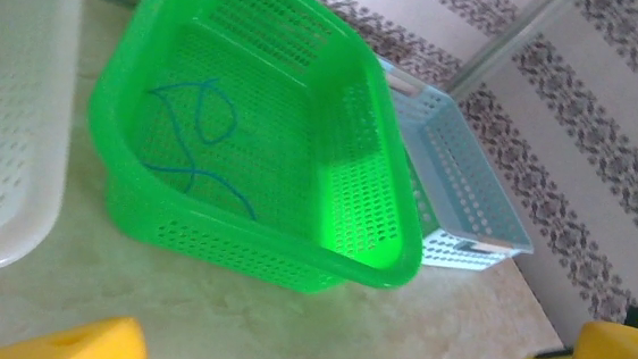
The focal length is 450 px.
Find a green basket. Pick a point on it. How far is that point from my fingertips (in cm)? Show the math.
Where the fingertips would meet: at (359, 342), depth ≈ 9.4 cm
Green basket: at (245, 131), depth ≈ 46.0 cm
Forward = object depth - fingertip depth = 46.0 - 9.4 = 36.6 cm
Right of the fingertips ≈ -11.4 cm
Down from the fingertips ≈ -8.4 cm
Straight-line distance = √(forward² + right² + down²) = √(36.6² + (-11.4)² + (-8.4)²) = 39.2 cm
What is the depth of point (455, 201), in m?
0.676
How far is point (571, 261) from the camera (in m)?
0.741
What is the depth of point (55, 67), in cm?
22.7
